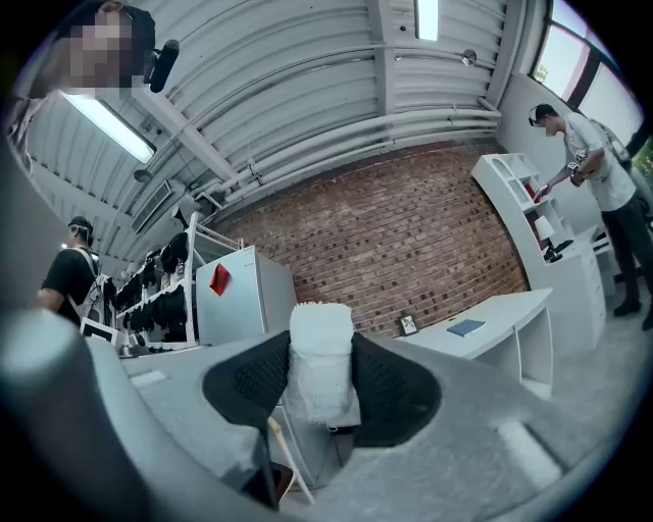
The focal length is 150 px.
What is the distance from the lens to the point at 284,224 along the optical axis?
155.6 centimetres

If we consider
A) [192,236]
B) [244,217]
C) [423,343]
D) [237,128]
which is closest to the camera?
[423,343]

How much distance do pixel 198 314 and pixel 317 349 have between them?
1120 mm

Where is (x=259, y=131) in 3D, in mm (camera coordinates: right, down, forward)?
(-663, -1380, 1280)

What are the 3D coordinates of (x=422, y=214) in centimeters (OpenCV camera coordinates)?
(90.5, -41.9, 121.4)

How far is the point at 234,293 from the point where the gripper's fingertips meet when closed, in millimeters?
826

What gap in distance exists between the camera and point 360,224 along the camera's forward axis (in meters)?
1.341

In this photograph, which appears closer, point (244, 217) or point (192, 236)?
point (192, 236)

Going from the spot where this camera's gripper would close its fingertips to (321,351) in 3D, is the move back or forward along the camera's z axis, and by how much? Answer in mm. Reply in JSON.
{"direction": "back", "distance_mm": 27}

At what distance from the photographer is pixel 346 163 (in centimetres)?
156.5

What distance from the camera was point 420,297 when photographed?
106.7 centimetres

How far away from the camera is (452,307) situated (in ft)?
3.203

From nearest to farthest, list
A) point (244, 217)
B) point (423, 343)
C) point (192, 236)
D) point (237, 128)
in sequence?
1. point (423, 343)
2. point (192, 236)
3. point (237, 128)
4. point (244, 217)

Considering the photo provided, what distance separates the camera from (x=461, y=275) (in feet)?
3.310

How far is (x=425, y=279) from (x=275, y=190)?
1.827m

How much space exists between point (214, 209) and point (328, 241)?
60.69 inches

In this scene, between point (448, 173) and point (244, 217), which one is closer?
point (448, 173)

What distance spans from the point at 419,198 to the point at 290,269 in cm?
140.0

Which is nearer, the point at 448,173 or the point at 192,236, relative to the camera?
the point at 192,236

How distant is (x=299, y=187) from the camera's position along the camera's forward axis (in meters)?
1.642

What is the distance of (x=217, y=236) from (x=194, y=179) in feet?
3.613

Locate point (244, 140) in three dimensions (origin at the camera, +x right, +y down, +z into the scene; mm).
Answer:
(-852, -1325, 1325)

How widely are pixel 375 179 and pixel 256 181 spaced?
125.0 cm

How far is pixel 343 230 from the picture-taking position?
4.491 ft

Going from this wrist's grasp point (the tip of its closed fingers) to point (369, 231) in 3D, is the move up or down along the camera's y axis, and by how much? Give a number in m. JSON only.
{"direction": "up", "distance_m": 0.309}

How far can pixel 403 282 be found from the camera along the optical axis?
1.130 meters

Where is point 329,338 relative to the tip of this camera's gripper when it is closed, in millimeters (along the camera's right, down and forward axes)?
(11, -8, -23)
